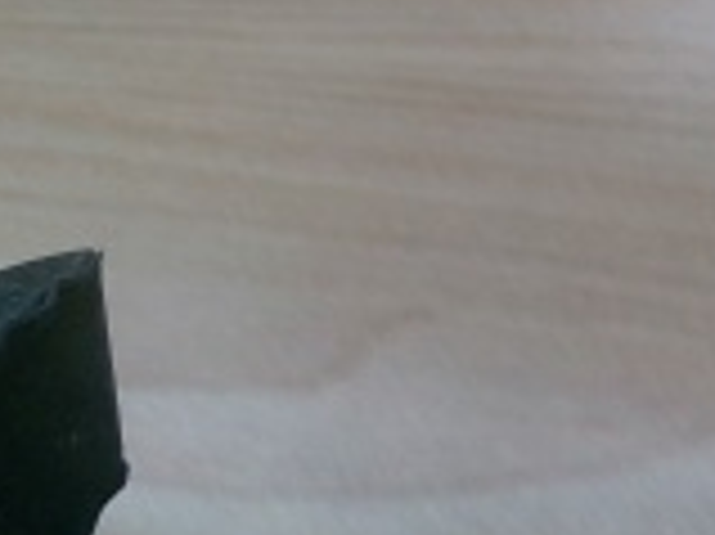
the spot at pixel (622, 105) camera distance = 6 inches.
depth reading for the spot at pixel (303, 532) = 5 inches.
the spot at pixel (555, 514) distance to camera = 5 inches.
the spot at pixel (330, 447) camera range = 5 inches.
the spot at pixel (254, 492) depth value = 5 inches.
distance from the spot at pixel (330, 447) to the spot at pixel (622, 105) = 3 inches.
